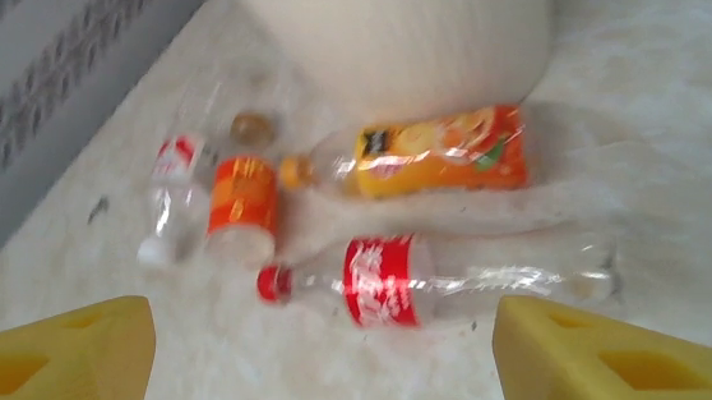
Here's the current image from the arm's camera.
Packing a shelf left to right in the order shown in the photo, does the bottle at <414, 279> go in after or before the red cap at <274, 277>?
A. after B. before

A.

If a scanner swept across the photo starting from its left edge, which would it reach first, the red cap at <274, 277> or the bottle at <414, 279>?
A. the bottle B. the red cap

B.

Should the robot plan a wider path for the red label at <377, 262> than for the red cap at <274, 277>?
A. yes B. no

A.

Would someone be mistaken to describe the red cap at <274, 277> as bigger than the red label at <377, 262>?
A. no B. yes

B.

